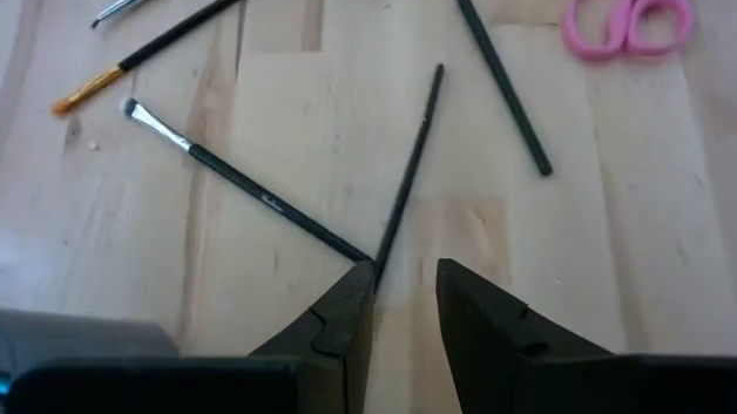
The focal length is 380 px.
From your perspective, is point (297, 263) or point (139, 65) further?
point (139, 65)

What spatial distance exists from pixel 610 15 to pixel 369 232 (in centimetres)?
16.2

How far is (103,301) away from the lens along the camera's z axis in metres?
0.164

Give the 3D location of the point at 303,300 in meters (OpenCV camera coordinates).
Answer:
(-0.027, 0.039, 0.159)

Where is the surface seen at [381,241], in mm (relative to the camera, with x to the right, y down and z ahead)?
(6, 15, 163)

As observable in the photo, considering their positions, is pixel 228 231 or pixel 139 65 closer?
pixel 228 231

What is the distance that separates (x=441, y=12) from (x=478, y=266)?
13.0 centimetres

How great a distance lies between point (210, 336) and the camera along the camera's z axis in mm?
157

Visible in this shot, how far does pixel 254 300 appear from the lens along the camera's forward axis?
0.160 metres

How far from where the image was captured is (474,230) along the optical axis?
0.163 m

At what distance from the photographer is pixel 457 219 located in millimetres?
164

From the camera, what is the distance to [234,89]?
0.189m

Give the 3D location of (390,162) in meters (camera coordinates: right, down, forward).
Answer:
(0.010, -0.020, 0.173)

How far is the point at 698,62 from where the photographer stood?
7.05 inches

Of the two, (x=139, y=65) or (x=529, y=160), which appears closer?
(x=529, y=160)

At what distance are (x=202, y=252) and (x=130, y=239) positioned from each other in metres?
0.035

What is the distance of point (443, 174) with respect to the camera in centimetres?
17.0

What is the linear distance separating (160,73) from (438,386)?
0.654 ft

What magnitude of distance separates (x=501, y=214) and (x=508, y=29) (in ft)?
0.313

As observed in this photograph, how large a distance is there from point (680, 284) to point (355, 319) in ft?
0.504

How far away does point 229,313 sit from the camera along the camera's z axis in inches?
6.27
